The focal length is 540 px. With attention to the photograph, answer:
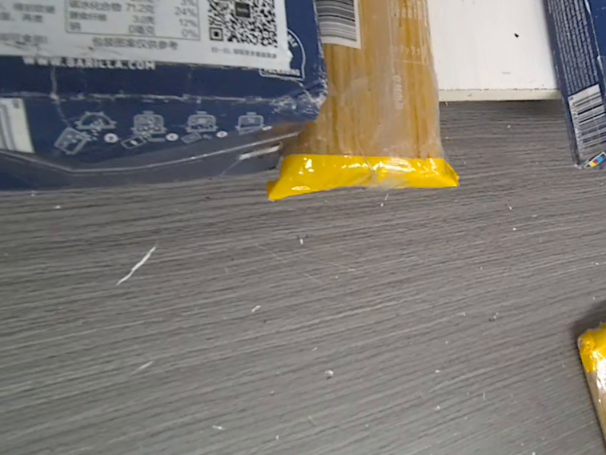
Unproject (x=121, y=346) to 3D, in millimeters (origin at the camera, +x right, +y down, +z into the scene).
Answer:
(-83, 53, 287)

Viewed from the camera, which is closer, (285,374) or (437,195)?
(285,374)

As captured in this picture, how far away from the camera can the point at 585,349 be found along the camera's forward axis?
0.345 m

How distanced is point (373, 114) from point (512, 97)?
132 mm

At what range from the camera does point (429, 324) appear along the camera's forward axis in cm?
33.2

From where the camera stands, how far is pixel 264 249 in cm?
31.3

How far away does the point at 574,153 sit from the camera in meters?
0.302

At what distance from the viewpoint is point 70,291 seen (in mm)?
285

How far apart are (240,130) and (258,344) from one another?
0.148 m

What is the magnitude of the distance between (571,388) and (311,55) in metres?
0.296

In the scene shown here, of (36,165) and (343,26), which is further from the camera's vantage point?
(343,26)

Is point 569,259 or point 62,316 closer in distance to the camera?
point 62,316

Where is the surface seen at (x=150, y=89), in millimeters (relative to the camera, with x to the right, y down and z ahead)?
(-43, -39, 172)

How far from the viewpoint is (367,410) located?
1.024ft

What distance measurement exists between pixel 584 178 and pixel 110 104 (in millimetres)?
353

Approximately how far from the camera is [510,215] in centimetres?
36.3

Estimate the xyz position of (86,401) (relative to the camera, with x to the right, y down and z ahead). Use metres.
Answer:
(-0.094, 0.074, 0.279)

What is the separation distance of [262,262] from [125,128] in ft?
0.482

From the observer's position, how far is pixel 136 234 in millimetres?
297

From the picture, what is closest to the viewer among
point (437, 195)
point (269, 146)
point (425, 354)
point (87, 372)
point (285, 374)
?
point (269, 146)

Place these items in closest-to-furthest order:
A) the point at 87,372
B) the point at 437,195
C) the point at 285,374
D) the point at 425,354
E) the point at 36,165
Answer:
the point at 36,165 → the point at 87,372 → the point at 285,374 → the point at 425,354 → the point at 437,195

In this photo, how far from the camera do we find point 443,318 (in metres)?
0.335

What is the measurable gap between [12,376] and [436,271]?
8.82 inches
